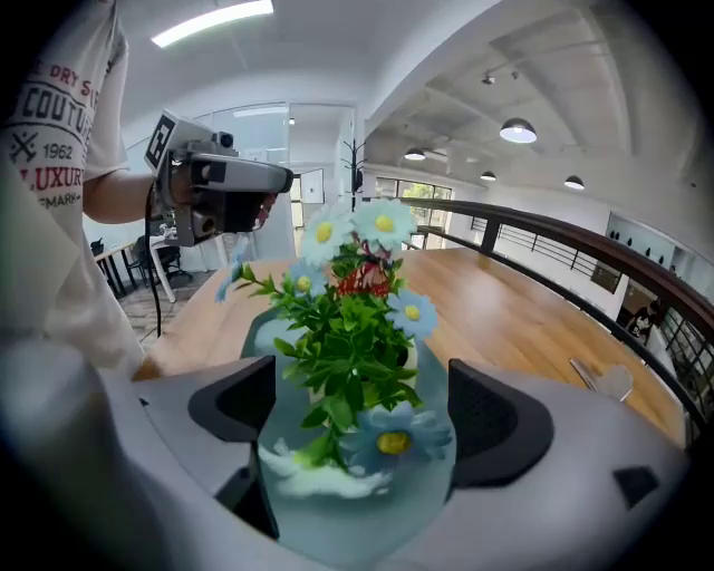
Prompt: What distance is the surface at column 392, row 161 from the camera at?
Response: Maybe 468.1 centimetres.

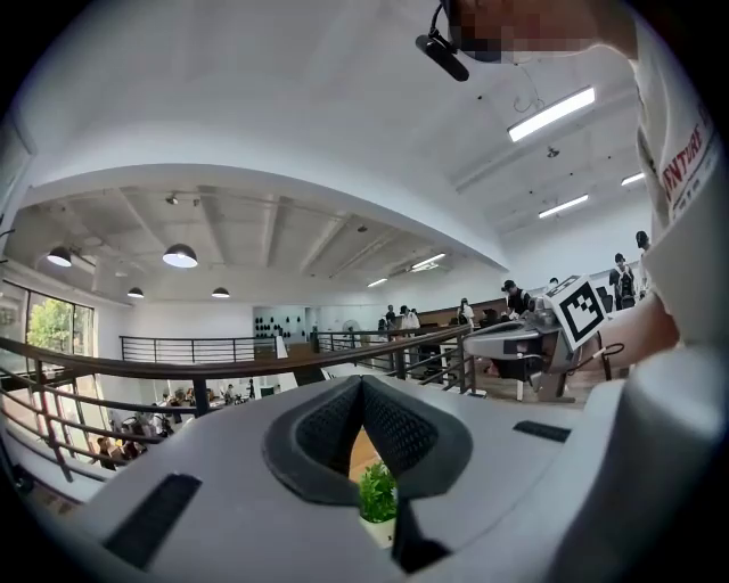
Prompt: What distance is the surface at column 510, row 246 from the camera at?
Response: Maybe 395.1 centimetres.

